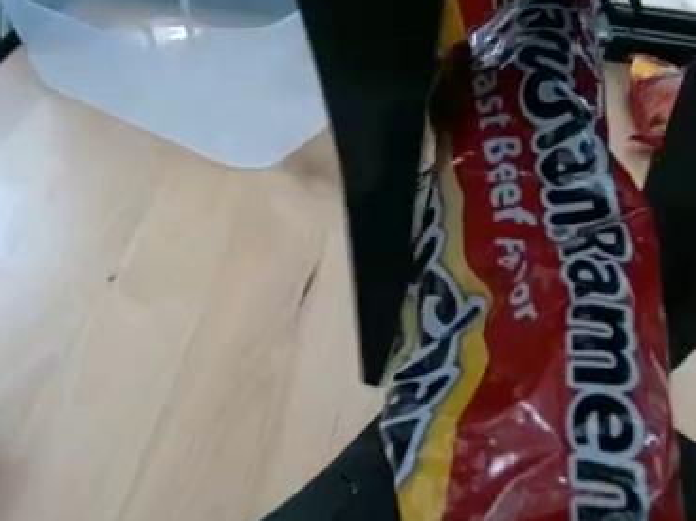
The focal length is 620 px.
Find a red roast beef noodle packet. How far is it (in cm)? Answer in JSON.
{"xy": [530, 359], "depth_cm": 7.3}
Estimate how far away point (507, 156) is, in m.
0.085
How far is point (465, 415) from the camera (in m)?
0.073
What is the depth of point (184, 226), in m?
0.307
